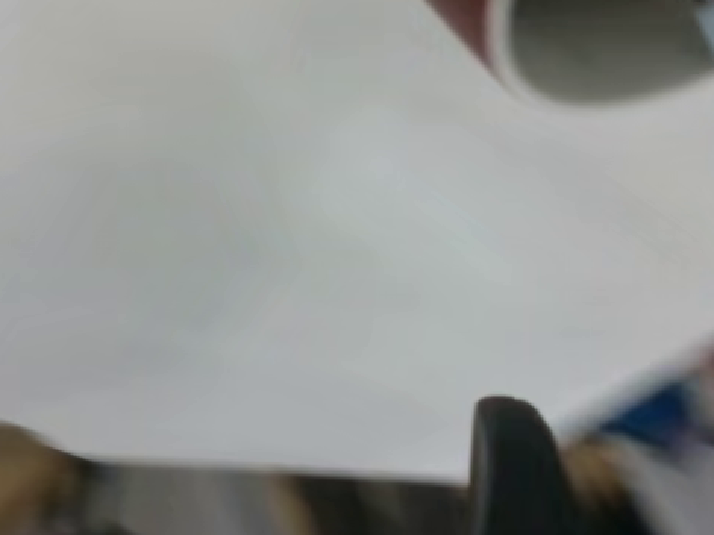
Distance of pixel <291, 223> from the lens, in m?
Approximately 0.348 m.
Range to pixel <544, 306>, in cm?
It's roughly 52.2 cm from the lens.
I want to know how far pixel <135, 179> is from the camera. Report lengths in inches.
Pixel <135, 179> sits about 11.4 in away.
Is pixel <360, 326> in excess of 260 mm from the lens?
Yes
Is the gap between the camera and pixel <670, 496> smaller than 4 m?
Yes
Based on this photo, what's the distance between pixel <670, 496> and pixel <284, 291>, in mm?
Estimated: 1356 mm.
